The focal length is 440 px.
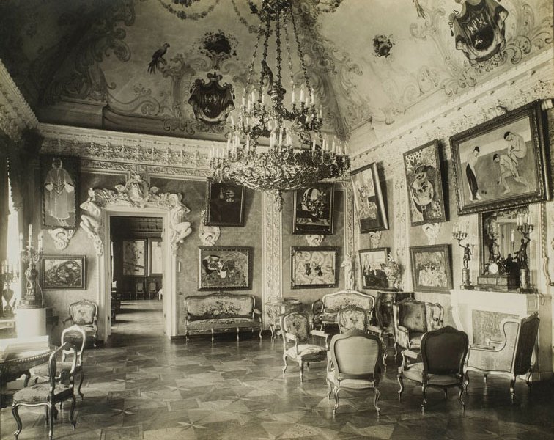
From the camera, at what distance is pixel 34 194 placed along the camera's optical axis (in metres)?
9.78

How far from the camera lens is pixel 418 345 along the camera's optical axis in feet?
26.2

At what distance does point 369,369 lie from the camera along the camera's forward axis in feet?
17.7

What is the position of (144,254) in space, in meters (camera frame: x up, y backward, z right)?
(-1.71, -21.94, -6.64)

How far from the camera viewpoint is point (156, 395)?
20.1ft

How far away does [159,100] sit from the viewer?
10.9 metres

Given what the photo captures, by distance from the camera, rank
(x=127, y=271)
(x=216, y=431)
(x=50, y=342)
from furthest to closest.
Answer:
(x=127, y=271) → (x=50, y=342) → (x=216, y=431)

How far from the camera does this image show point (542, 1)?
625cm

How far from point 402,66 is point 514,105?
104 inches

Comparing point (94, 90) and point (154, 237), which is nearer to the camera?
point (94, 90)

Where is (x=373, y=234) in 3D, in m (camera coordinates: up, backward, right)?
(-0.38, -11.56, 2.55)

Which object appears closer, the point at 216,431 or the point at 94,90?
the point at 216,431

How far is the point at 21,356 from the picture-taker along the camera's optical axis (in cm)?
509

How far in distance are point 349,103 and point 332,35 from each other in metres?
2.22

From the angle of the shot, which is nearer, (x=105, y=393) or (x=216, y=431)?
(x=216, y=431)

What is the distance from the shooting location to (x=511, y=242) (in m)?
7.47

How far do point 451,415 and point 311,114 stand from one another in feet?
14.8

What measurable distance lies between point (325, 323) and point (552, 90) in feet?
22.8

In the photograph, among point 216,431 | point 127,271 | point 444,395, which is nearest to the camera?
point 216,431

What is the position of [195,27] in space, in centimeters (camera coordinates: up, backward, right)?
(417, -948, -177)

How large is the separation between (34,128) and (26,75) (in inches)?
64.1

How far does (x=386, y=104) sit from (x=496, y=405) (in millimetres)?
7020

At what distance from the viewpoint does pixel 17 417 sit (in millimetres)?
4594
